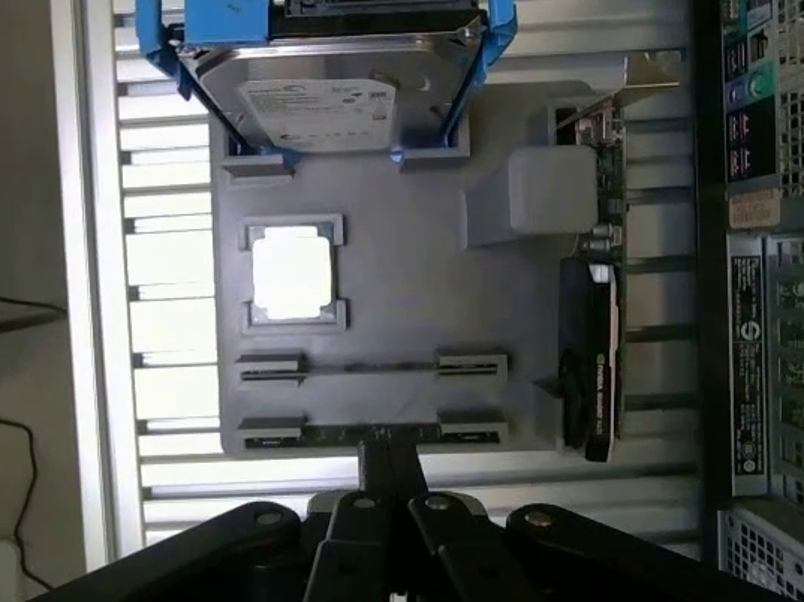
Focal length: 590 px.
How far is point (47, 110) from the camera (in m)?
1.19
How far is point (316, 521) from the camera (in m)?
0.11
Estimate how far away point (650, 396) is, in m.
0.34
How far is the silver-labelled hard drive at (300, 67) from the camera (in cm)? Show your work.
Actual span ≈ 11.2 cm
Edge pixels: (165, 72), (491, 62)
Apparent span = √((491 − 165)² + (72 − 62)²) = 326 px
Distance from the camera = focal length × actual span ÷ apparent span = 590 × 11.2 ÷ 326 = 20.3 cm
